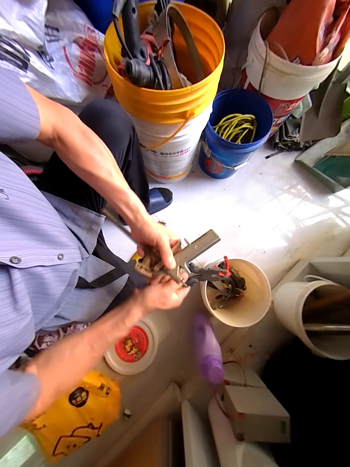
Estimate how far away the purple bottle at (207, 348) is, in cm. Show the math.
Opposite edges: (201, 312), (213, 385)
Real size ≈ 25.7 cm
Apparent size = √((213 - 201)² + (385 - 312)²) = 74 px
Focal length ≈ 160 px
Depth = focal length · real size / apparent size = 160 · 25.7 / 74 = 55.6 cm
